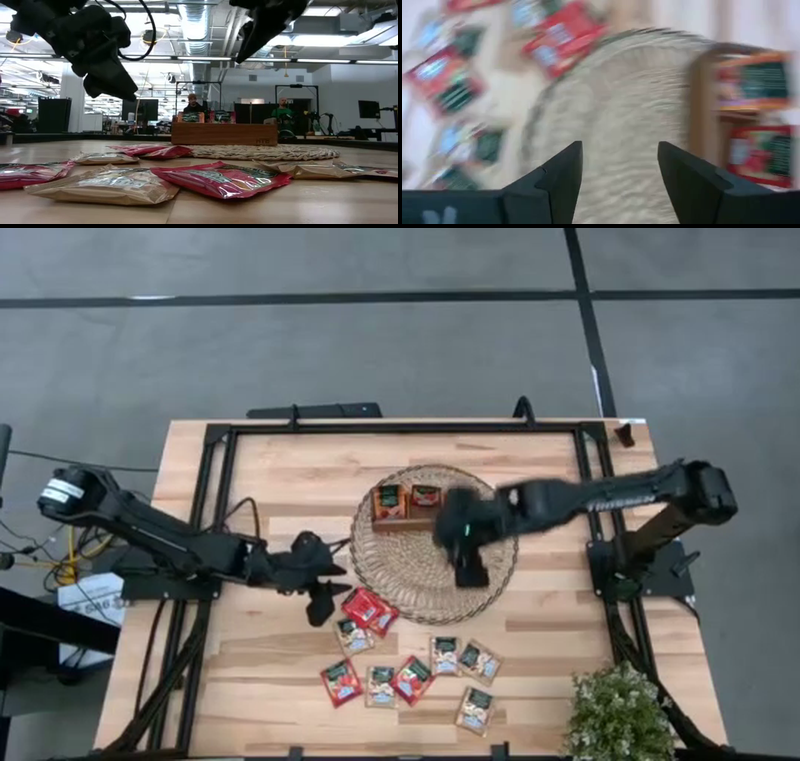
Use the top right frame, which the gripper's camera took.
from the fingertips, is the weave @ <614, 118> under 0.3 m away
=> Yes.
